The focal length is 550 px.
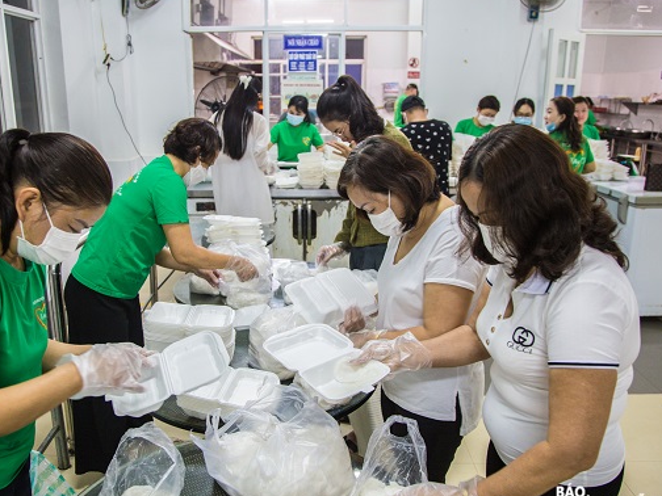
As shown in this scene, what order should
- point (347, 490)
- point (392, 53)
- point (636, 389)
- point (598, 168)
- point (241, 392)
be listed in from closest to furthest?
1. point (347, 490)
2. point (241, 392)
3. point (636, 389)
4. point (598, 168)
5. point (392, 53)

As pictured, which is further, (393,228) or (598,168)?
(598,168)

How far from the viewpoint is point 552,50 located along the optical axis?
20.9 feet

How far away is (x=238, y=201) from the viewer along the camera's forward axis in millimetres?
3779

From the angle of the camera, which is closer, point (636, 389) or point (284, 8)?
point (636, 389)

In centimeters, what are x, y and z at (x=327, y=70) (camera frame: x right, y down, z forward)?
(-5, -226, 704)

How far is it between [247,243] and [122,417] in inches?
42.4

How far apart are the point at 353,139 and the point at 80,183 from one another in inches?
83.7

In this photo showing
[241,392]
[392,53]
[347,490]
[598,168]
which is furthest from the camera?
[392,53]

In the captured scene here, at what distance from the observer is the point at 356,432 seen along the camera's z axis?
2.48m

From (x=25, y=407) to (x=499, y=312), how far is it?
3.13 ft

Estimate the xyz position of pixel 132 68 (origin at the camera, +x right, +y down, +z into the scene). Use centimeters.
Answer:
(-243, -219, 658)

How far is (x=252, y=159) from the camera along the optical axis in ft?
12.1

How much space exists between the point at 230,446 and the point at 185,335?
2.22 ft

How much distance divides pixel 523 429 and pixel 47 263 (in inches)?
40.7

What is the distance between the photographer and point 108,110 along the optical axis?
235 inches

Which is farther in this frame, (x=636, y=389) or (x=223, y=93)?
(x=223, y=93)

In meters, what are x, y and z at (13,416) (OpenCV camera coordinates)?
(-0.54, 0.29, 0.90)

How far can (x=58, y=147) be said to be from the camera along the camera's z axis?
1.01 metres

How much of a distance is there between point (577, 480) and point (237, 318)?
4.12 feet

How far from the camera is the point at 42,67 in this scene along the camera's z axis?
4.87 m

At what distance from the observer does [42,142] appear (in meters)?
1.01

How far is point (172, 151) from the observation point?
6.96 ft
